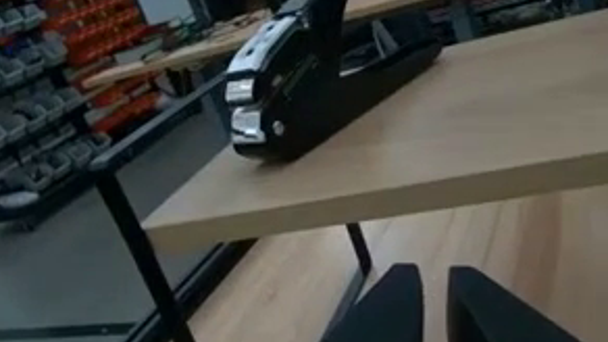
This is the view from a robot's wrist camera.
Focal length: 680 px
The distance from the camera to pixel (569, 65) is 0.3 m.
